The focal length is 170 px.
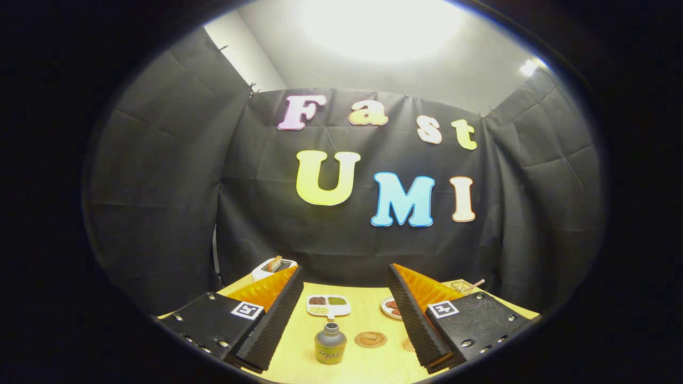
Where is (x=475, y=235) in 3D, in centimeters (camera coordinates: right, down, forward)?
(74.3, 24.3, 78.8)

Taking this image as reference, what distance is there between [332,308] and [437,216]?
68.1 centimetres

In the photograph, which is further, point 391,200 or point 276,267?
point 391,200

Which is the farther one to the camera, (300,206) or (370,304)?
(300,206)

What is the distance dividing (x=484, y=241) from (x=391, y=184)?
0.73 metres

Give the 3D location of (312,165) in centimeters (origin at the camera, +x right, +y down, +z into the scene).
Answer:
(-15.9, -18.0, 80.4)

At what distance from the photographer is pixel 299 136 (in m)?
0.84

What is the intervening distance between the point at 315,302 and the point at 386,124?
1.02 metres

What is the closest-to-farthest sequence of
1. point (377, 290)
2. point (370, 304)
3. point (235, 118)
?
point (370, 304), point (377, 290), point (235, 118)

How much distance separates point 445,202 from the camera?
0.81 m

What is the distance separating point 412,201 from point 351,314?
61.8 centimetres

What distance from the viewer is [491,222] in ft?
2.58

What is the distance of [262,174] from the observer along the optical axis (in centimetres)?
78.8

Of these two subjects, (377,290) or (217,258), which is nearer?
(377,290)

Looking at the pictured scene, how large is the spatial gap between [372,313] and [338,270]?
0.32 meters

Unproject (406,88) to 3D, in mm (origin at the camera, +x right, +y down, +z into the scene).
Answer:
(711, -1490, 1585)

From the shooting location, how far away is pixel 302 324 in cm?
37.7

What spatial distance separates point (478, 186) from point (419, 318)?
1.10 m

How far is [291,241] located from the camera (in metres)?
0.75

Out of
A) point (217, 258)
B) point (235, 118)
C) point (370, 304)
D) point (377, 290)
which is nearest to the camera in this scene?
point (370, 304)

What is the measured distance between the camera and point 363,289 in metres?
0.65

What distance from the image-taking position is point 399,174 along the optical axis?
0.82 meters

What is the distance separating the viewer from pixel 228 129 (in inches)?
30.56
